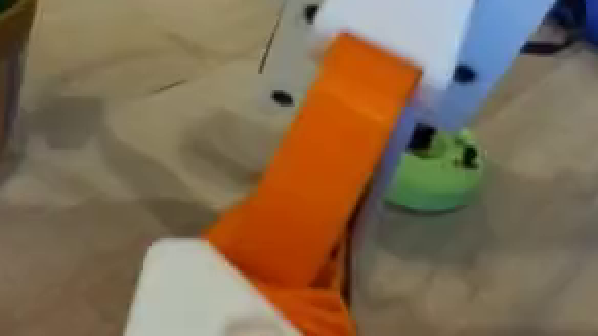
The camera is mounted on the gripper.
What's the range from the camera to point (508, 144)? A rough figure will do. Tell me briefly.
Looking through the camera, point (508, 144) is about 20in away.
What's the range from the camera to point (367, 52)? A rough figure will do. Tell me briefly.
Looking through the camera, point (367, 52) is about 6in away.
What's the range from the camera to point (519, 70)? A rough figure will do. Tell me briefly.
Looking through the camera, point (519, 70) is about 23in away.
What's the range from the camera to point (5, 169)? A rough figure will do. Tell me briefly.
Looking through the camera, point (5, 169) is about 14in away.
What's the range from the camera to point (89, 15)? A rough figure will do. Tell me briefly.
Looking through the camera, point (89, 15) is about 19in away.
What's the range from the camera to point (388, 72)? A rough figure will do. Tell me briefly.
Looking through the camera, point (388, 72) is about 6in away.
